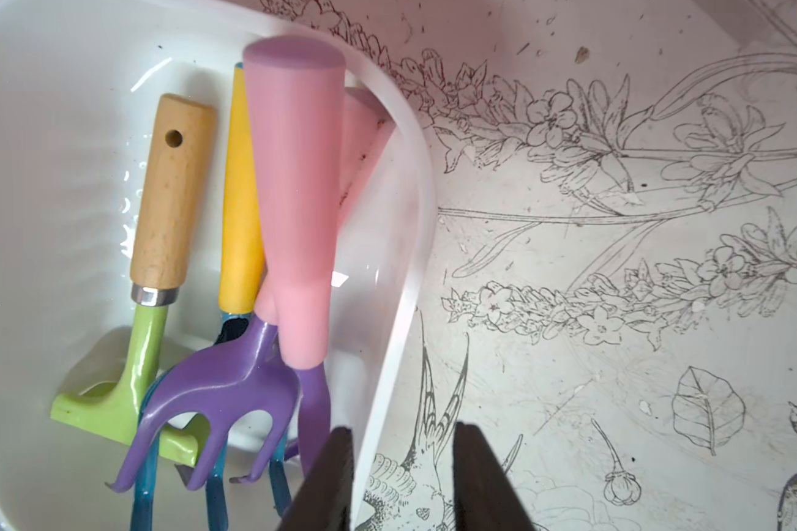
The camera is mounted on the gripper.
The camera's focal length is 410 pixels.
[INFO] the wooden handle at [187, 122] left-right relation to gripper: Left
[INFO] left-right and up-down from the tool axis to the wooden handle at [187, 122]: 9 centimetres to the left / 4 centimetres up
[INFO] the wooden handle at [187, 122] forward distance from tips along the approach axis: 11 centimetres
